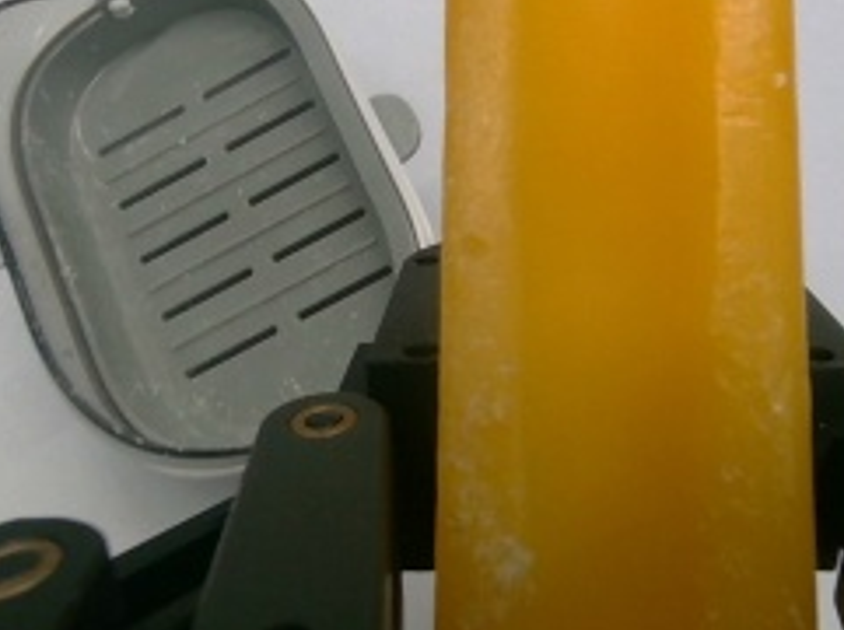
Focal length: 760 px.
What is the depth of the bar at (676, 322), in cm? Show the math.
Real size ≈ 3.6 cm
Opposite edges: (439, 322), (807, 322)
Size in pixels = 807 − 439 = 368 px
Distance from the camera = focal length × real size ÷ size in pixels = 760 × 3.6 ÷ 368 = 7.4 cm
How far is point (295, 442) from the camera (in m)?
0.07
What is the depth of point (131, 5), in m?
0.19
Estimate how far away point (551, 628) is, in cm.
6.9
